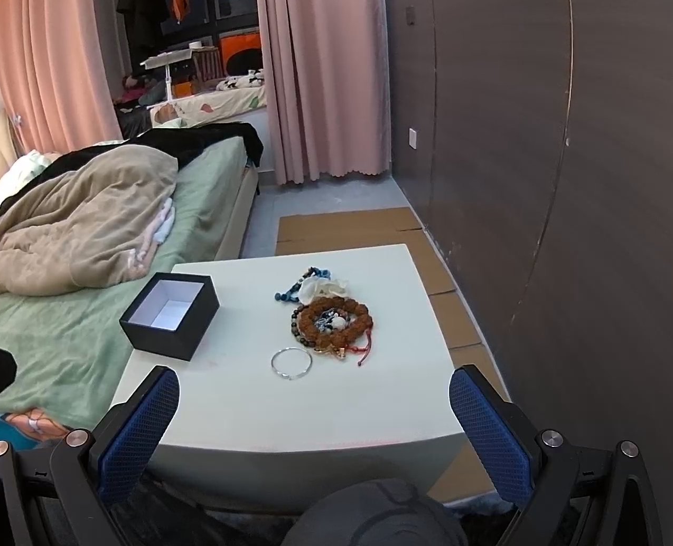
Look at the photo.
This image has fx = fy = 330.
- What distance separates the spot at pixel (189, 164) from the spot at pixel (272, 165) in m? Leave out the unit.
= 0.82
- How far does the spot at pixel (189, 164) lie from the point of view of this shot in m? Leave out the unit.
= 1.14
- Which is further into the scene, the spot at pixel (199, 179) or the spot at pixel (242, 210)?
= spot at pixel (242, 210)
